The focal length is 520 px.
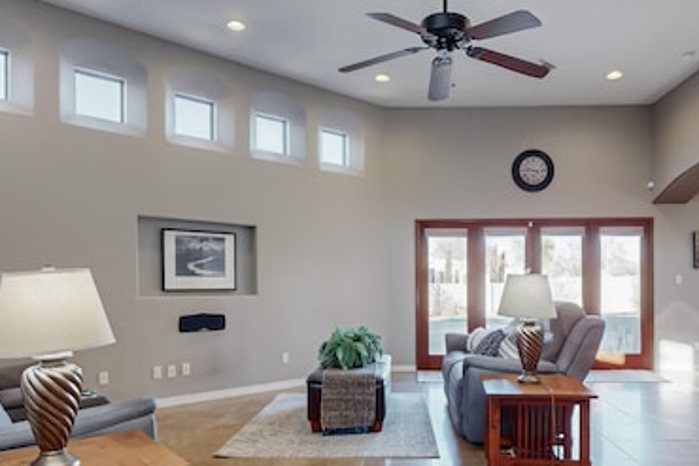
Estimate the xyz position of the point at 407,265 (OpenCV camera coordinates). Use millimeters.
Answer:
(822, 459, 7072)

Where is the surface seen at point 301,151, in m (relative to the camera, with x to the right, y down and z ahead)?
(-0.53, -0.95, 6.53)

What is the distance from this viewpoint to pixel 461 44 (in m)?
3.11

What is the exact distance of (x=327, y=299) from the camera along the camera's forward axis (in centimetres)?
652

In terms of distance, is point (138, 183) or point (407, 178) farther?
point (407, 178)

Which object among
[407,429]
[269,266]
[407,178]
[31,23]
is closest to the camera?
[407,429]

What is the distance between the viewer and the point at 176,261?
5.60 m

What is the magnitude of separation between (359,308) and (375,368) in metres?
2.60

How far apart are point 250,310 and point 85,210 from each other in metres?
1.86

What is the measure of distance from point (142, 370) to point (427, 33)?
4053 mm

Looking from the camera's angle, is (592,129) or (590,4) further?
(592,129)

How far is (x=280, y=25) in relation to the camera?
5.14m

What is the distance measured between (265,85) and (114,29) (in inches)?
60.5

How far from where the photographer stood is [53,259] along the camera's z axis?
4846mm

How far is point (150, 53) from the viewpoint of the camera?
5.55 metres

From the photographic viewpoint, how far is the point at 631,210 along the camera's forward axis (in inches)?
266

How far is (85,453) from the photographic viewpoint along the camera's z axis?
2006 millimetres

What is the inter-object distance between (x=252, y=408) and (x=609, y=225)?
5.17 m

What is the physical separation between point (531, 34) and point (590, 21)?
53 cm

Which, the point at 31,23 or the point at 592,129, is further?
the point at 592,129

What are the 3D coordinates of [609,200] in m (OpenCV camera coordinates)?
(3.57, -0.43, 6.80)

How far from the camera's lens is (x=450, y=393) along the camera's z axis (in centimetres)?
415

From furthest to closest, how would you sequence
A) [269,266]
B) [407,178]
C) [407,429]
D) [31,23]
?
1. [407,178]
2. [269,266]
3. [31,23]
4. [407,429]
